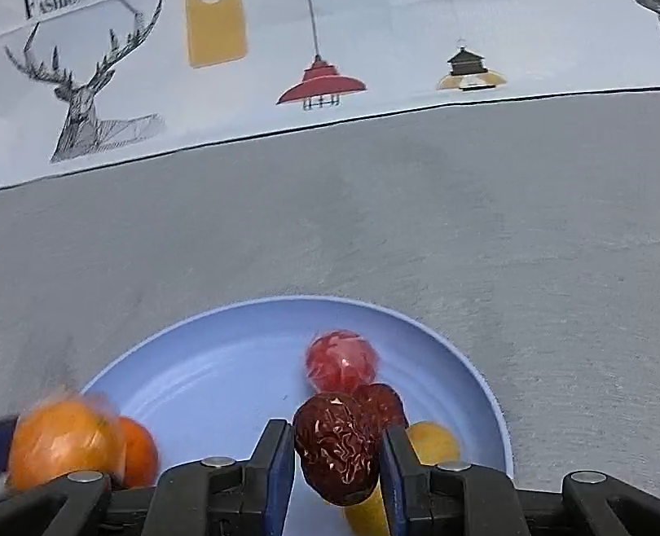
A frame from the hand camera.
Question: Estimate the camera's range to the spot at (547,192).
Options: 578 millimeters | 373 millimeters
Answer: 373 millimeters

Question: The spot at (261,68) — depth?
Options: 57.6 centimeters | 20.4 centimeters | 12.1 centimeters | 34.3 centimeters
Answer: 57.6 centimeters

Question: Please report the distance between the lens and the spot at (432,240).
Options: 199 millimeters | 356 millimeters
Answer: 356 millimeters

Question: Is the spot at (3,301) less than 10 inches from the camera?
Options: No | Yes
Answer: No

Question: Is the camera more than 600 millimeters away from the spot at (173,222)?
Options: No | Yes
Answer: No

